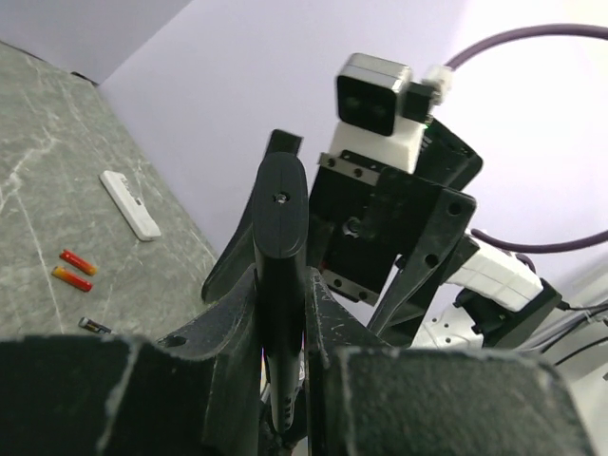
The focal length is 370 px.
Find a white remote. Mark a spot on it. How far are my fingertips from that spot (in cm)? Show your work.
Where the fingertips would meet: at (287, 274), depth ≈ 14.9 cm
White remote: at (130, 204), depth ≈ 59.2 cm
Forward = object depth − fingertip depth = 59.2 − 14.9 = 44.3 cm
Right of the fingertips ≈ -26.9 cm
Down from the fingertips ≈ -5.9 cm
Distance = √(forward² + right² + down²) = √(44.3² + (-26.9)² + (-5.9)²) = 52.2 cm
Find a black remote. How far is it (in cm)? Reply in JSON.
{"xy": [281, 222], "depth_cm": 9.5}
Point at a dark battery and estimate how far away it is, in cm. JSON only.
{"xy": [95, 325], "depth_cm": 39.8}
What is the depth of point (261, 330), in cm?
10.6
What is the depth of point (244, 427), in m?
0.079
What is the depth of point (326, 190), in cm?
26.1
